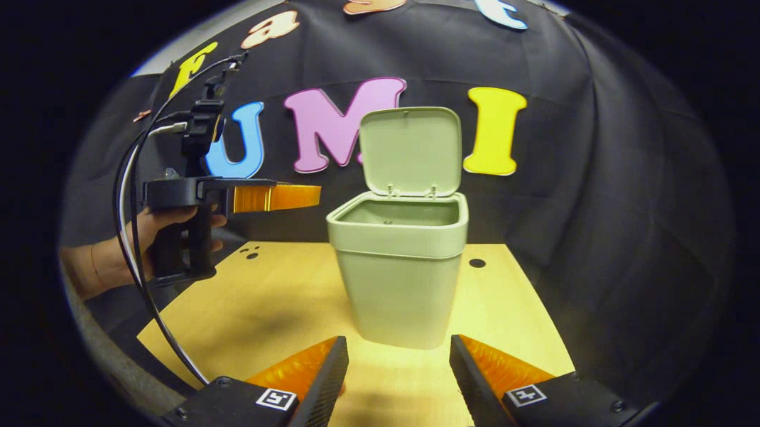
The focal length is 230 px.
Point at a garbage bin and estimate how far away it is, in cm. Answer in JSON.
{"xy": [399, 266], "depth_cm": 29.4}
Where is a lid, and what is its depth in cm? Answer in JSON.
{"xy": [409, 135], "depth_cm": 37.6}
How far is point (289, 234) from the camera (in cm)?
83.7
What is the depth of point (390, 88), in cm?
45.7
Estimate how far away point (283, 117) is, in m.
0.520
